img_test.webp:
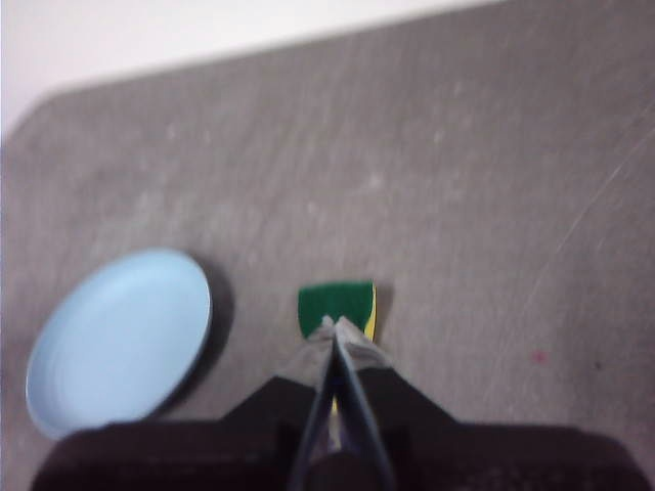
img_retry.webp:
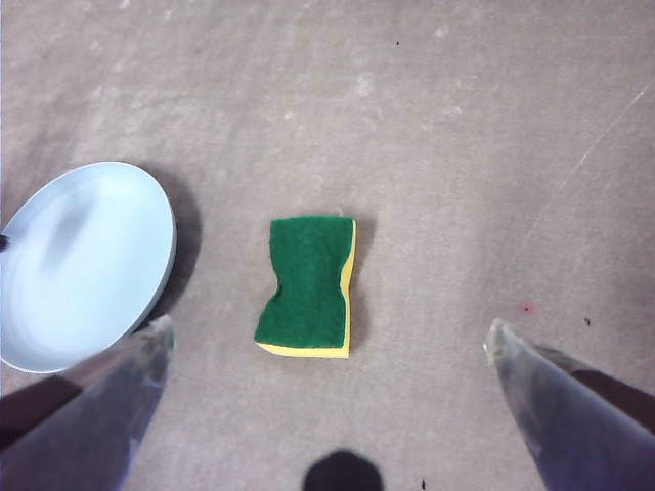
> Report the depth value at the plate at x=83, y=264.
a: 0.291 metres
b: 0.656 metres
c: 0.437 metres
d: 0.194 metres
c: 0.437 metres
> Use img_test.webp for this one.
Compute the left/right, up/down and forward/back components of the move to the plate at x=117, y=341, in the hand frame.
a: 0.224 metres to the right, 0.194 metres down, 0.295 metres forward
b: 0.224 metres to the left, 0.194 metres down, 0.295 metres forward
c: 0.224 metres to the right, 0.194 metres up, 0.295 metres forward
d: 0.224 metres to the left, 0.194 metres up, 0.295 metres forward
b: 0.224 metres to the left, 0.194 metres down, 0.295 metres forward
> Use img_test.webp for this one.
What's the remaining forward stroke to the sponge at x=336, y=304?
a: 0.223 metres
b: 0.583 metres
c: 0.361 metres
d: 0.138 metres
a: 0.223 metres
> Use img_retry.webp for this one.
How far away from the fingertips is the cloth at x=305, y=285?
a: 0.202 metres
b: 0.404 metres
a: 0.202 metres
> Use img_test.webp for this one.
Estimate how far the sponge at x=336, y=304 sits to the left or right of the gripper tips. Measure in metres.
0.001 metres to the right
